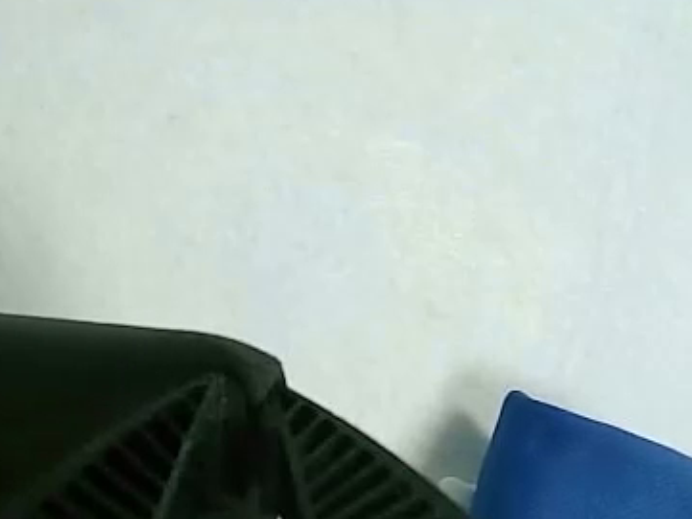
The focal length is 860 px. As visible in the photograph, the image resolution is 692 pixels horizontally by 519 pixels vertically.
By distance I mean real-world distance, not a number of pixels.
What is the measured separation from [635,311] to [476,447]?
0.249ft

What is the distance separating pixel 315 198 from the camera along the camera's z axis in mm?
255

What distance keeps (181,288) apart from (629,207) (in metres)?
0.156

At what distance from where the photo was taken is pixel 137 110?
245 millimetres

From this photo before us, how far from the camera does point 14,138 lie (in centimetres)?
22.9

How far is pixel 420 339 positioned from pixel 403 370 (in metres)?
0.011

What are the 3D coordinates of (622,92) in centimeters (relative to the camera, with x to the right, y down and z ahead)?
(9.7, -5.9, 31.4)

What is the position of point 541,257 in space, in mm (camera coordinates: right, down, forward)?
(62, -1, 277)

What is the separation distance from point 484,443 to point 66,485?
165 millimetres

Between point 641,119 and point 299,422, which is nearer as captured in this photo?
point 299,422

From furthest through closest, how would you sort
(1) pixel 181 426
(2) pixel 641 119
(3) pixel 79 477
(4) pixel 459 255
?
(2) pixel 641 119 → (4) pixel 459 255 → (1) pixel 181 426 → (3) pixel 79 477

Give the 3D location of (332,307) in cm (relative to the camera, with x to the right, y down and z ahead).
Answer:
(-0.4, 1.4, 24.5)

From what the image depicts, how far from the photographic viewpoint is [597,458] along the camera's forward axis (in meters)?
0.218

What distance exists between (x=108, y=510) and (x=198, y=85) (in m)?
0.177

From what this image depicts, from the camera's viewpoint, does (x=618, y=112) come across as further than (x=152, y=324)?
Yes

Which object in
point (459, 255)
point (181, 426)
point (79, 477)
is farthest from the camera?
point (459, 255)

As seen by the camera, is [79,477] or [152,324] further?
[152,324]

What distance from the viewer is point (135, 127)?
0.796 feet

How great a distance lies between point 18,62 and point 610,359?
19.6cm

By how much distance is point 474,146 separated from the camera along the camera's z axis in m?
0.283

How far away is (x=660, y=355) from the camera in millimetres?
280

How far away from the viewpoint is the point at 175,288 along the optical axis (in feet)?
0.756

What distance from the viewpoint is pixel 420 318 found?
25.4 centimetres
